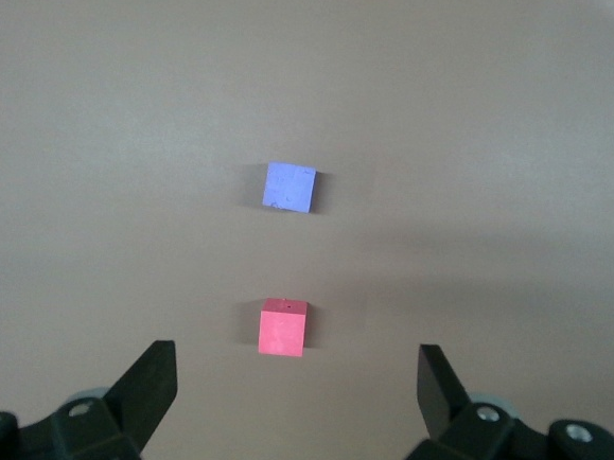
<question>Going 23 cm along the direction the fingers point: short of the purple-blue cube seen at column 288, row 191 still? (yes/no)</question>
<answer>yes</answer>
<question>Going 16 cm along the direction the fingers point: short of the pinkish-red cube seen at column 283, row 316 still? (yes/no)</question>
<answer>yes</answer>
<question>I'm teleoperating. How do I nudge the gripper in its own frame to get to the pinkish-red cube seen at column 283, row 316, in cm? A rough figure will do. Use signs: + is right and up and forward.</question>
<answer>(-4, -11, 37)</answer>
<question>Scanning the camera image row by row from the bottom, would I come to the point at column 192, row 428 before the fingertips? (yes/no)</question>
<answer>yes</answer>
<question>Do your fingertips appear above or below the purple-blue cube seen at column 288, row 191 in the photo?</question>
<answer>below</answer>
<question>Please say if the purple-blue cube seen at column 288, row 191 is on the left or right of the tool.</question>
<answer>left</answer>
